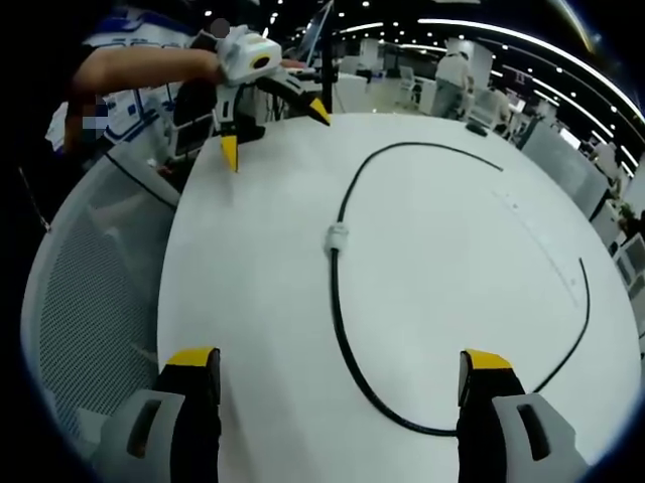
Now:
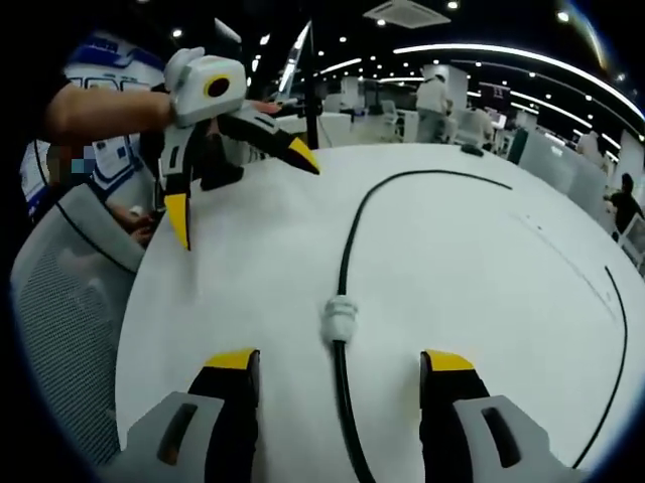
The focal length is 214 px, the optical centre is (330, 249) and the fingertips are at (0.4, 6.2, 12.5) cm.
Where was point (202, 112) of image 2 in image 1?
[247, 77]
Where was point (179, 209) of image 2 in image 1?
[232, 146]
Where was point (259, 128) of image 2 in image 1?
[289, 89]
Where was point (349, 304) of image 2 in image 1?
[343, 228]
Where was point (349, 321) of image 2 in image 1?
[342, 238]
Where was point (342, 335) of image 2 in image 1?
[337, 245]
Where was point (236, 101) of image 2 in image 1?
[272, 68]
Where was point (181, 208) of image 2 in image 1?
[234, 145]
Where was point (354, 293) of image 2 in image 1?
[347, 225]
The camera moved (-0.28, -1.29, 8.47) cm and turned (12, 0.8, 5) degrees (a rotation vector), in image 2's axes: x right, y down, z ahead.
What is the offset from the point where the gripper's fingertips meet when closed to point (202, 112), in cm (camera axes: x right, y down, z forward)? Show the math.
Match in image 1: (247, 77)
Lens distortion: too large to triangulate
Depth: about 14.9 cm
Right of the camera: about -12.7 cm
Down from the camera: about -13.6 cm
Offset = (right, down, depth) - fingertips = (-12.7, -13.6, 14.9) - (0.4, 6.2, 12.5) = (-13.1, -19.8, 2.4) cm
Between the fingers? no
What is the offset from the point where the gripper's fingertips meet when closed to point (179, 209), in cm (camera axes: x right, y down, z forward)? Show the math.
Match in image 1: (232, 146)
Lens distortion: too large to triangulate
Depth: about 14.3 cm
Right of the camera: about -12.5 cm
Down from the camera: about -3.3 cm
Offset = (right, down, depth) - fingertips = (-12.5, -3.3, 14.3) - (0.4, 6.2, 12.5) = (-12.9, -9.5, 1.8) cm
Between the fingers? no
